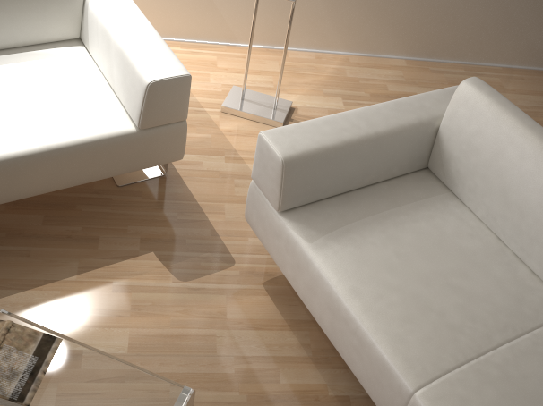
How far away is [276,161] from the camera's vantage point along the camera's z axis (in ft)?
8.02

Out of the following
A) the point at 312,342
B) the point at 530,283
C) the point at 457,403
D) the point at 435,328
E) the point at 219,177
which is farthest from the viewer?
the point at 219,177

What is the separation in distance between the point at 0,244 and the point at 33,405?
2.78 feet

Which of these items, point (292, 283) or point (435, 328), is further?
point (292, 283)

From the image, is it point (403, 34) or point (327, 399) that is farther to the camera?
point (403, 34)

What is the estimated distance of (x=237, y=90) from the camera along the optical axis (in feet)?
11.8

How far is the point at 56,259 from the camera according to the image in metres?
2.77

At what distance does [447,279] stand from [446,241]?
0.16 metres

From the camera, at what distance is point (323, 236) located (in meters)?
2.47

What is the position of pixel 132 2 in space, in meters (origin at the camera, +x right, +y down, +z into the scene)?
(-0.55, -0.78, 2.99)

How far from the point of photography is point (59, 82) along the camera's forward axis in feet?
9.31

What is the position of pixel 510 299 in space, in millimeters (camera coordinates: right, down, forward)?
(700, 277, 2371)

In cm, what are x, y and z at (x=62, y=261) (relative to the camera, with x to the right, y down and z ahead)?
(-71, 19, 277)

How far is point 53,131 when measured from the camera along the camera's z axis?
8.69 feet

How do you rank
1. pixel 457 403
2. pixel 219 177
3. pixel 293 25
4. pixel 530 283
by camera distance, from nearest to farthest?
1. pixel 457 403
2. pixel 530 283
3. pixel 219 177
4. pixel 293 25

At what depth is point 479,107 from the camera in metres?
2.56

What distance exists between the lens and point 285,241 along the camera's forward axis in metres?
2.52

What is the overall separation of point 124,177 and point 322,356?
105 centimetres

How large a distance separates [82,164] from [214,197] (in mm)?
587

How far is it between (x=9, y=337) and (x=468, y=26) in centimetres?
279

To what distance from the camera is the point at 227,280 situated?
2810 millimetres

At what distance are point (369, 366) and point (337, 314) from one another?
0.56 ft
